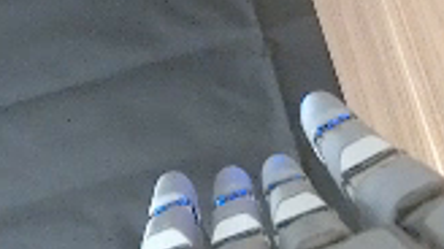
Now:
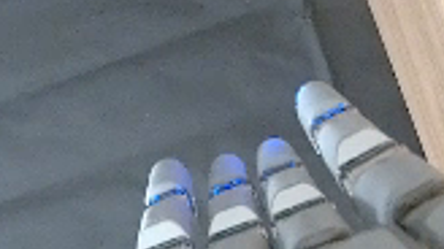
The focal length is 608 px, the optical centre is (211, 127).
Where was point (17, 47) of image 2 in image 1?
out of view
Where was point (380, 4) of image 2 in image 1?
[339, 48]
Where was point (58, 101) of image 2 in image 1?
[4, 126]
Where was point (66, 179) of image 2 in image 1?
[7, 209]
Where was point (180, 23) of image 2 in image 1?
[136, 53]
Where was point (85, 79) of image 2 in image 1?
[34, 105]
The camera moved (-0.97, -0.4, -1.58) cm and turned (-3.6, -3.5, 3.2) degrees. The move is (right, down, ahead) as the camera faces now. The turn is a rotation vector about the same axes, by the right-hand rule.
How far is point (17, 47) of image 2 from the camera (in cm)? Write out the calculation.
In image 1: out of view, so can't triangulate
Estimated depth: about 57.7 cm
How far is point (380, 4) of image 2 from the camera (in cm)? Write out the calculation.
In image 1: (339, 48)
Lens distortion: small, but non-square pixels can throw off triangulation
Estimated depth: about 52.6 cm
